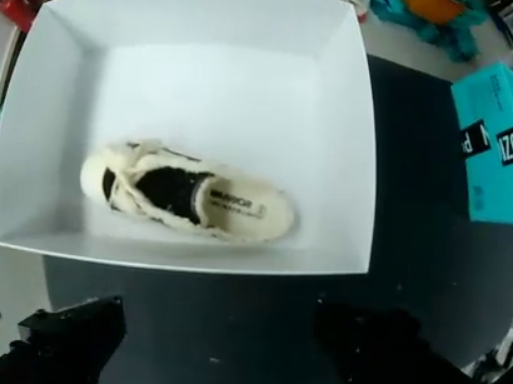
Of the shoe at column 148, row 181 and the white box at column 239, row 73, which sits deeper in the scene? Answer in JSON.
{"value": "white box"}

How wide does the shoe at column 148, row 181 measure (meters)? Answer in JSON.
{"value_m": 0.078}

